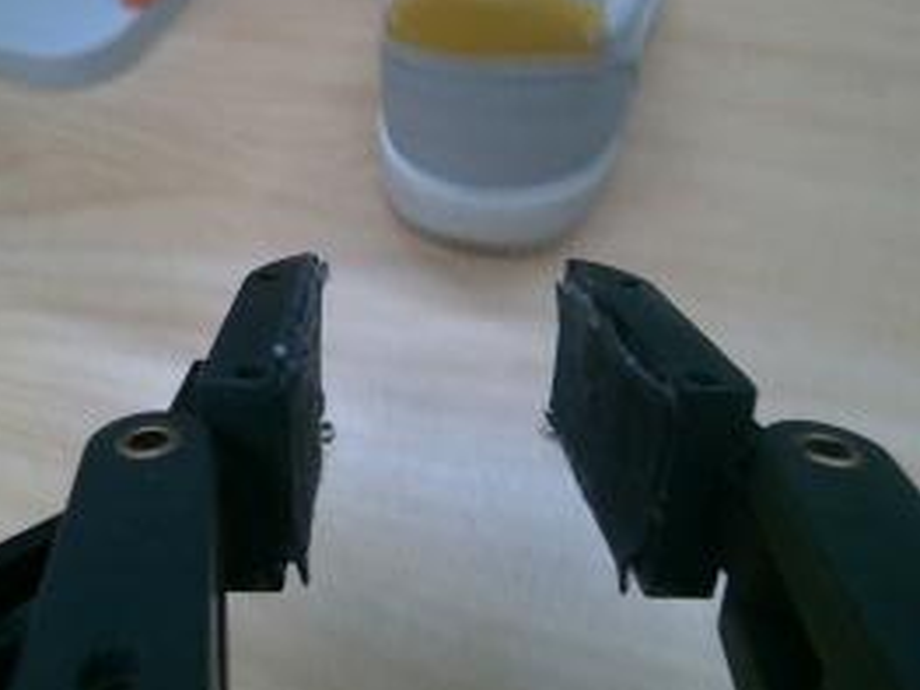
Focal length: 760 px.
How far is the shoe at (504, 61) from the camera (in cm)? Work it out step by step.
Real span ≈ 5.7 cm
Endpoints: (383, 61), (638, 61)
Span in pixels = 638 - 383 = 255 px
Depth = focal length * real span / span in pixels = 760 * 5.7 / 255 = 17.0 cm
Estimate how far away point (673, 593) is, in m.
0.08
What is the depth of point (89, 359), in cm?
18.2
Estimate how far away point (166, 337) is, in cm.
18.4
